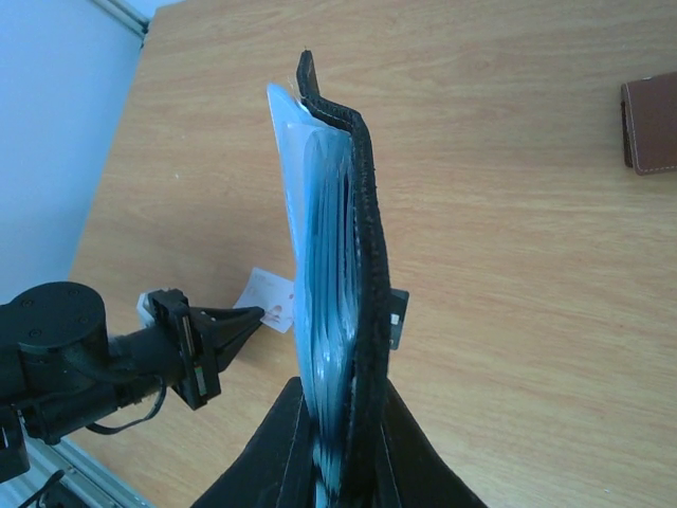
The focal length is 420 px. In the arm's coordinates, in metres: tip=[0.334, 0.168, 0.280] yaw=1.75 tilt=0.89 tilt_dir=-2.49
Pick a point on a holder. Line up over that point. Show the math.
Holder: at (341, 243)
Where the gripper would land: (510, 388)
Gap right in the picture ≈ 0.012 m (as if seen from straight overhead; perspective puts the point's pixel left of the landing spot)
Gap up in the picture ≈ 0.029 m
Picture right, in the arm's axes = (cos(yaw), sin(yaw)) = (cos(1.75), sin(1.75)) = (-0.178, 0.984)
Picture up, in the arm's axes = (-sin(yaw), cos(yaw)) = (-0.984, -0.178)
Move = gap right × picture right + gap up × picture up = 0.012 × (-0.178, 0.984) + 0.029 × (-0.984, -0.178) = (-0.031, 0.007) m
New position = tip + move = (0.334, 0.168) + (-0.031, 0.007) = (0.303, 0.175) m
Distance to move = √((-0.031)² + 0.007²) = 0.032 m
Lined up already (within 0.02 m)? 0.032 ≥ 0.02, so no
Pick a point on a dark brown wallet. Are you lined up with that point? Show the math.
Dark brown wallet: at (650, 123)
Where the gripper would land: (510, 388)
Gap right in the picture ≈ 0.119 m
Gap up in the picture ≈ 0.183 m
Picture right, in the arm's axes = (cos(yaw), sin(yaw)) = (cos(1.75), sin(1.75)) = (-0.178, 0.984)
Picture up, in the arm's axes = (-sin(yaw), cos(yaw)) = (-0.984, -0.178)
Move = gap right × picture right + gap up × picture up = 0.119 × (-0.178, 0.984) + 0.183 × (-0.984, -0.178) = (-0.201, 0.085) m
New position = tip + move = (0.334, 0.168) + (-0.201, 0.085) = (0.133, 0.253) m
Distance to move = √((-0.201)² + 0.085²) = 0.218 m
Lined up (within 0.02 m)? 0.218 ≥ 0.02, so no
